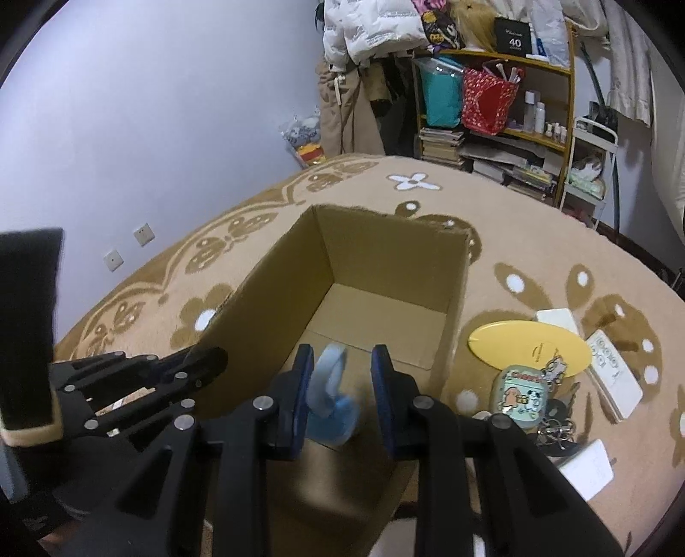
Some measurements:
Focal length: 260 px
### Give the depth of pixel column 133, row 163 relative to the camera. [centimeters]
79.7 cm.

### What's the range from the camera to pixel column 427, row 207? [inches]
15.7 in.

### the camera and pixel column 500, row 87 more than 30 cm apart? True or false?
True.

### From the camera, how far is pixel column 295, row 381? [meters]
0.090 m.

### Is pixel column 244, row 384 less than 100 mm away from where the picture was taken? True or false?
False.

